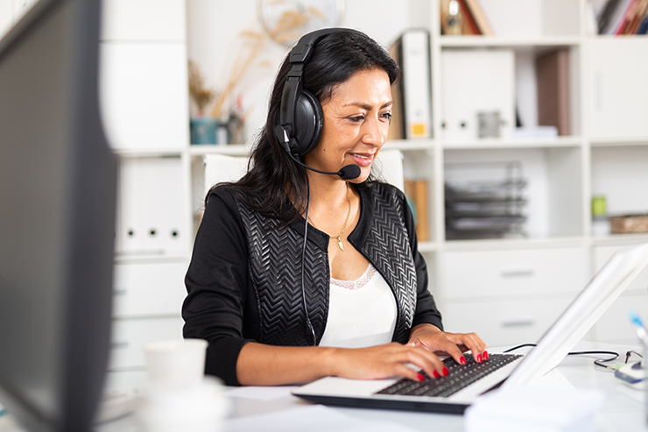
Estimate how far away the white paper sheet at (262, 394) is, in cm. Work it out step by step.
Endpoints: (226, 393), (291, 393)
Real size: about 9.5 cm
Size in pixels = 291 - 226 = 65 px
Focal length: about 530 px
Depth = focal length * real size / size in pixels = 530 * 9.5 / 65 = 77.5 cm
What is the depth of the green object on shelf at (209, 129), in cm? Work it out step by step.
Endpoints: (190, 131), (228, 131)
Real size: about 16.5 cm
Size in pixels = 228 - 190 = 38 px
Depth = focal length * real size / size in pixels = 530 * 16.5 / 38 = 230.1 cm
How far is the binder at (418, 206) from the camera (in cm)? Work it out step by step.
Endpoints: (417, 179), (418, 241)
Real size: about 27.4 cm
Size in pixels = sqrt((418 - 417)^2 + (241 - 179)^2) = 62 px
Depth = focal length * real size / size in pixels = 530 * 27.4 / 62 = 234.2 cm
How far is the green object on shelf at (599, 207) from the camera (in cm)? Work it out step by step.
Endpoints: (599, 195), (599, 217)
Real size: about 9.8 cm
Size in pixels = 217 - 195 = 22 px
Depth = focal length * real size / size in pixels = 530 * 9.8 / 22 = 236.1 cm
